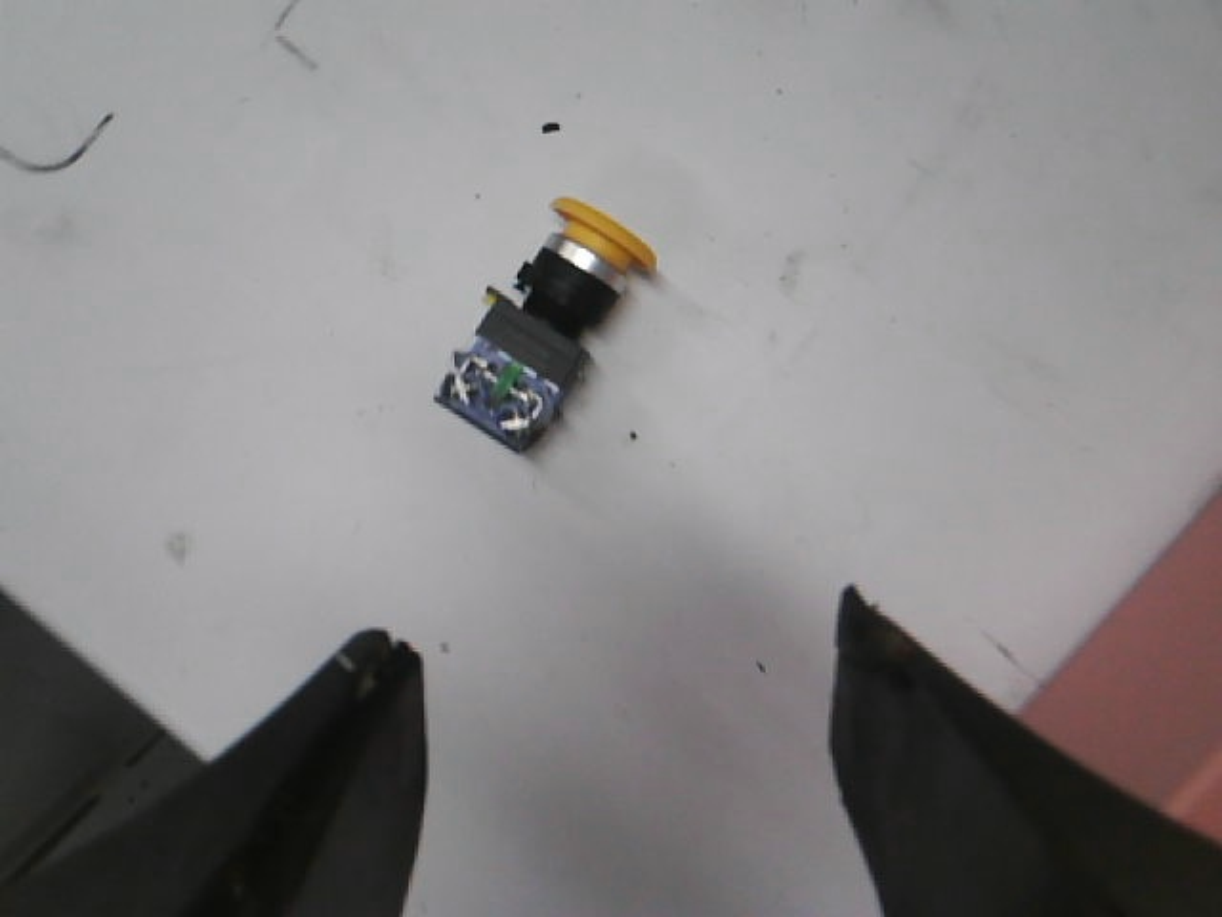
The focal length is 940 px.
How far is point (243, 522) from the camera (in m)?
0.313
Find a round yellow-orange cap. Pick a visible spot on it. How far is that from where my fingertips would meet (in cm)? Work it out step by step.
Where the fingertips would meet: pixel (629, 694), depth: about 11.7 cm
Round yellow-orange cap: pixel (587, 224), depth: about 28.0 cm
Forward = object depth - fingertip depth = 28.0 - 11.7 = 16.3 cm
Right of the fingertips: about -0.8 cm
Down from the fingertips: about -9.5 cm
Distance = sqrt(forward^2 + right^2 + down^2) = sqrt(16.3^2 + (-0.8)^2 + (-9.5)^2) = 18.9 cm
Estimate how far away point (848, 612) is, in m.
0.287
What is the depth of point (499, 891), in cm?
31.4
